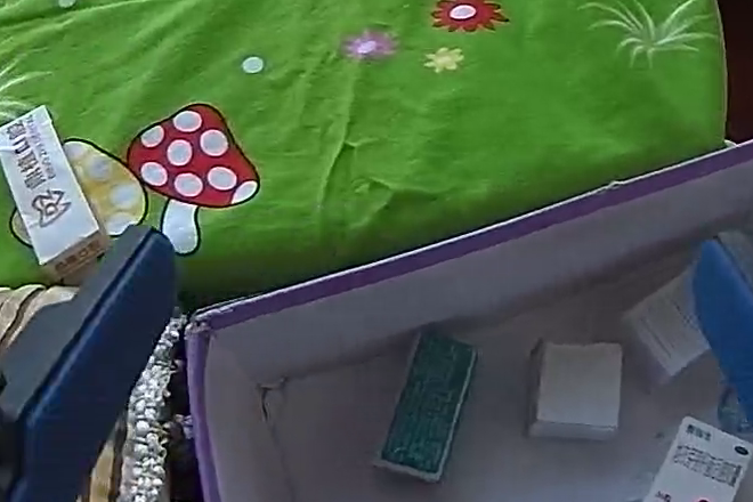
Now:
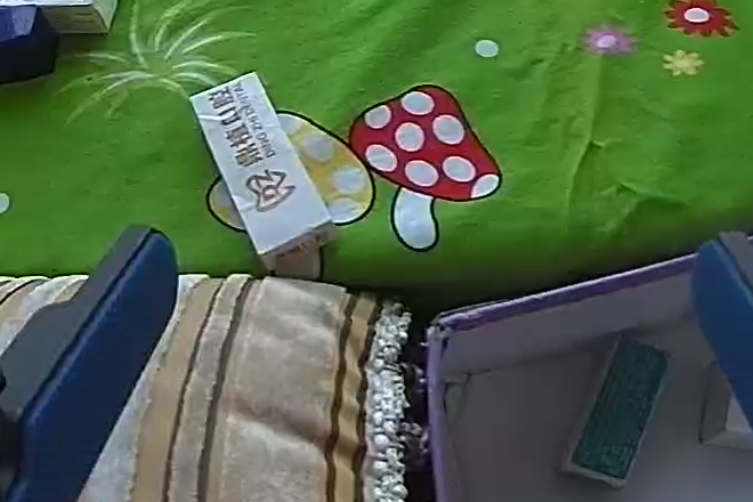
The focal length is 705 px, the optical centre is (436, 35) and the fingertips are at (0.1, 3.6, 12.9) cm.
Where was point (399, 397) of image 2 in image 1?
[162, 387]
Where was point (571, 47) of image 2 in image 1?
[332, 56]
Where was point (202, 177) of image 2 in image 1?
[5, 203]
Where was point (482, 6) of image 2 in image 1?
[251, 25]
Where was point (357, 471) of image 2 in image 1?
[117, 452]
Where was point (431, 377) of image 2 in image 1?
[190, 368]
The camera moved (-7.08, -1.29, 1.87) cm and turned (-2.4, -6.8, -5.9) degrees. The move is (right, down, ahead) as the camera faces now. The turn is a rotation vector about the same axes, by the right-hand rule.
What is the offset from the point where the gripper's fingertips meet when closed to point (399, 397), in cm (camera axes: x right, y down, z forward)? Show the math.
In image 1: (162, 387)
Lens distortion: too large to triangulate
Depth by eye ≈ 20.8 cm
Right of the camera ≈ -1.2 cm
Down from the camera ≈ 11.8 cm
From the fingertips = (right, down, depth) - fingertips = (-1.2, 11.8, 20.8) - (0.1, 3.6, 12.9) = (-1.3, 8.2, 7.9) cm
Between the fingers? no
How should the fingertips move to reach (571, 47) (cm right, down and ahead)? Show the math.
In image 1: (332, 56)
Lens distortion: small
Corrected for the turn = (332, 56) rotated by (2.4, 6.8, 5.9) degrees = (416, 20)
Shift in x = 416 - 571 = -155 px
Pixels from centre = 416 - 436 = -20 px
Depth = (focal length * move right - pixels from centre * move ahead) / shift = (705 * (-7.08) - (-20) * 1.87) / (-155) = (-4991.4 - (-37.4)) / (-155) = -4954 / (-155) = 32.0 cm
Right of the camera = (x - centre x) * depth / focal length = (571 - 436) * 32.0 / 705 = 6.1 cm
Down from the camera = (y - centre y) * depth / focal length = (47 - 35) * 32.0 / 705 = 0.5 cm
From the fingertips = (right, down, depth) - fingertips = (6.1, 0.5, 32.0) - (0.1, 3.6, 12.9) = (6.0, -3.1, 19.1) cm
Between the fingers? no
